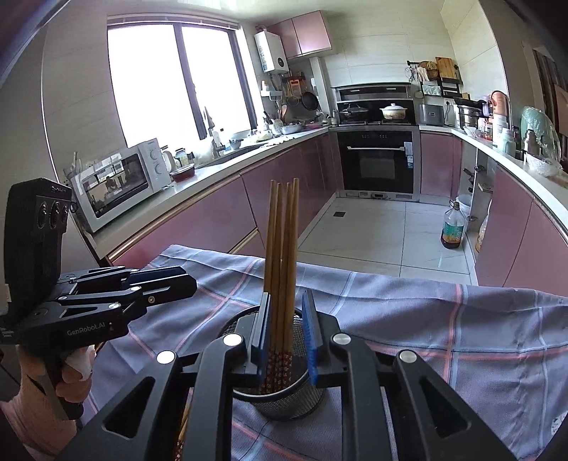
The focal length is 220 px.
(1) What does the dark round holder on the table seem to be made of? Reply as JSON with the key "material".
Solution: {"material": "metal mesh"}
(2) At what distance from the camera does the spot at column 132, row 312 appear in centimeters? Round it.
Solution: 11 cm
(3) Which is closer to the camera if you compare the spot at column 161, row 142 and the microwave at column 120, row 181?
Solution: the microwave at column 120, row 181
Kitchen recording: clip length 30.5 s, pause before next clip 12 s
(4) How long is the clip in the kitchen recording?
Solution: 30.5 s
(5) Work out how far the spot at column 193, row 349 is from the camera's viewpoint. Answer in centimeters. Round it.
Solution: 26 cm
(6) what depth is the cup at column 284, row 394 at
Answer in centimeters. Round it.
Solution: 12 cm
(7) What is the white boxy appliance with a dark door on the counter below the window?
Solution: A microwave
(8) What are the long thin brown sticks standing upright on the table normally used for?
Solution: Picking up food
